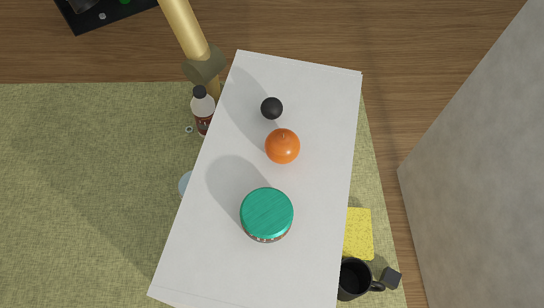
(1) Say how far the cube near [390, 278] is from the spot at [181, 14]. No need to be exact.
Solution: 701 millimeters
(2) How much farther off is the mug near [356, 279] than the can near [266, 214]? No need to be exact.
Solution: 205 millimeters
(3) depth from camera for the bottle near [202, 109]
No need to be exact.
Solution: 800 millimeters
